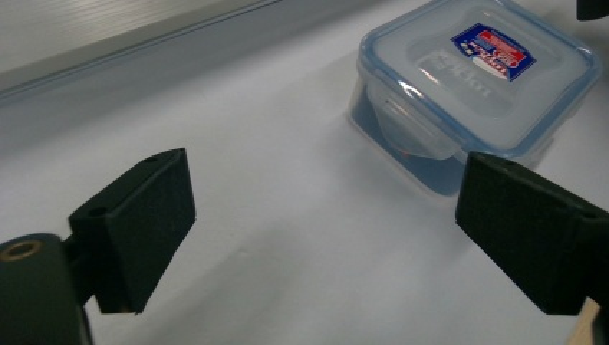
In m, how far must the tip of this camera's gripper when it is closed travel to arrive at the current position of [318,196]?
0.05

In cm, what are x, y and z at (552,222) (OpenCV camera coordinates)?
(5.5, 1.1, 6.8)

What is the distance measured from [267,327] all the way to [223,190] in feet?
0.22

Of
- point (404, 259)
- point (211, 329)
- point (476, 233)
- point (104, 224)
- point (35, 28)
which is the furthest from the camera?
point (35, 28)

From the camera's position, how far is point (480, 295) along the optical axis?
14.6 centimetres

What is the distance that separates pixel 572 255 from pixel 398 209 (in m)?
0.10

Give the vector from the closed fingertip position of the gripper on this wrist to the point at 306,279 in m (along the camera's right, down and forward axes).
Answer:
(-0.009, 0.045, 0.027)

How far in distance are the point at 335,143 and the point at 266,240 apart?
7.0 centimetres

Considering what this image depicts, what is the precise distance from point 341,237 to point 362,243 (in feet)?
0.04

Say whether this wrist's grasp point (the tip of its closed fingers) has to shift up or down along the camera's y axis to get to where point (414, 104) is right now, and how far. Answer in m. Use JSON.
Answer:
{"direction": "up", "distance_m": 0.033}

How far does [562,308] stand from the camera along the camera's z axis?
0.07 metres

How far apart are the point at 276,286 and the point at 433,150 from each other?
0.09m

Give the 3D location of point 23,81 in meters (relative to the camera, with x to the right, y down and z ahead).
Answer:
(-0.148, -0.048, 0.163)

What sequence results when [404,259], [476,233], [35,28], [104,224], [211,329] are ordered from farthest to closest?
1. [35,28]
2. [404,259]
3. [211,329]
4. [476,233]
5. [104,224]

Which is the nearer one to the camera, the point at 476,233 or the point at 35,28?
the point at 476,233

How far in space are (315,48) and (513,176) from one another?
0.17 metres

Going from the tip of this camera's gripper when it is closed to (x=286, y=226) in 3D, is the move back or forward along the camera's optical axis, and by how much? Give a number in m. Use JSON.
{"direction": "forward", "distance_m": 0.038}

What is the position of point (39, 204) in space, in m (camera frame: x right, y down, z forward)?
(-0.118, 0.014, 0.138)

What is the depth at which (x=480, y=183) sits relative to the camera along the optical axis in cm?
9.0

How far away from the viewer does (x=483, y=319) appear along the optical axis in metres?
0.14

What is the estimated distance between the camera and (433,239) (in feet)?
0.52

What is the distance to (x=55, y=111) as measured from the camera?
16.4 cm

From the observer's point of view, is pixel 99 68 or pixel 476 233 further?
pixel 99 68

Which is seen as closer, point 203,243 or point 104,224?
point 104,224

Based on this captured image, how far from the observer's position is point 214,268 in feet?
0.44

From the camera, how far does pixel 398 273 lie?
146mm

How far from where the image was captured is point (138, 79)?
0.602ft
